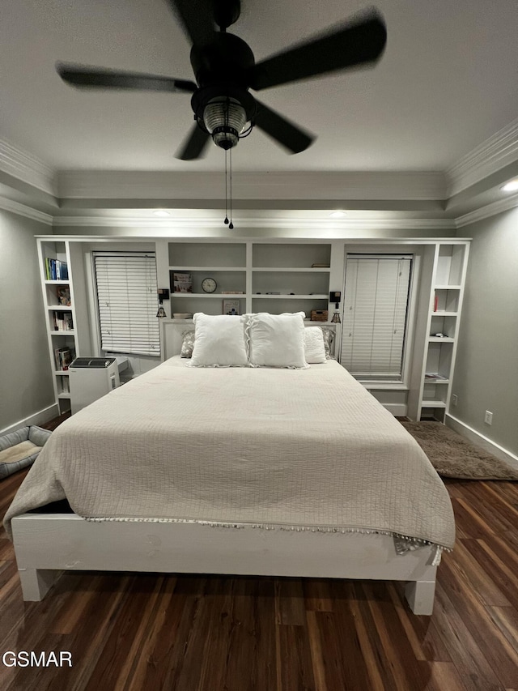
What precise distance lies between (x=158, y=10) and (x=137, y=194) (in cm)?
186

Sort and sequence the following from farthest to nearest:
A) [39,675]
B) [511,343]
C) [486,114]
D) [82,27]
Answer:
[511,343] → [486,114] → [82,27] → [39,675]

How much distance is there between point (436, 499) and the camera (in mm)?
1194

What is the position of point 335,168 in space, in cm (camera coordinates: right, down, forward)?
(70, -161, 263)

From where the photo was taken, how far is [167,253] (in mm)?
3143

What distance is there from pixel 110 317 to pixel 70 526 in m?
2.73

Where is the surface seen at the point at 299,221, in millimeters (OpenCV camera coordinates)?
(447, -1354, 3146)

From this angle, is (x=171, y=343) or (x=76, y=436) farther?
(x=171, y=343)

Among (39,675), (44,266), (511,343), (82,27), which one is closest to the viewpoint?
(39,675)

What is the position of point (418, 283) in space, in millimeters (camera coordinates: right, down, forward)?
(1799, -705, 3256)

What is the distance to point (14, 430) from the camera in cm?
280

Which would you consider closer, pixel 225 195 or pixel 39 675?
pixel 39 675

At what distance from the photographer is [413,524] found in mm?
1185

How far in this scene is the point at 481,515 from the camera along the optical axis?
1864 millimetres

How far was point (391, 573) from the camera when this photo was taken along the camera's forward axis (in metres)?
1.23

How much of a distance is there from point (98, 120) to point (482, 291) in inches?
137

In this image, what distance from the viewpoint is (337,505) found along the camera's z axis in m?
1.21

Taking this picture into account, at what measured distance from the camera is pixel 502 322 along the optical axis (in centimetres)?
254

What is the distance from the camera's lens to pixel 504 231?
2.52 metres

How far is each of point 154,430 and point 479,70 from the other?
7.79ft

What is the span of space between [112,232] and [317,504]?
342 cm

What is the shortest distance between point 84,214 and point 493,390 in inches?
174

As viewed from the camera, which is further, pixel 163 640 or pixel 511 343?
pixel 511 343
